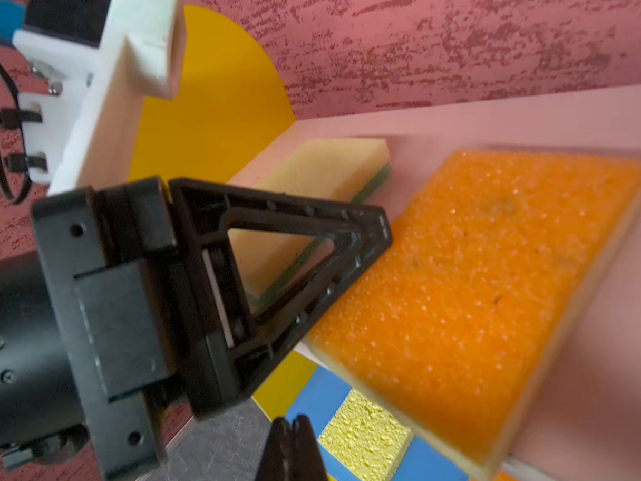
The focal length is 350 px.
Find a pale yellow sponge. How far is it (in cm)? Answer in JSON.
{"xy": [366, 440], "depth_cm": 35.4}
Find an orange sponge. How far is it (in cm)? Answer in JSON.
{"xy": [444, 334], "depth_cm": 11.1}
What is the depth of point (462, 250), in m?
0.128
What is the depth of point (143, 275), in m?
0.085
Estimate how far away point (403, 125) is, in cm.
26.3
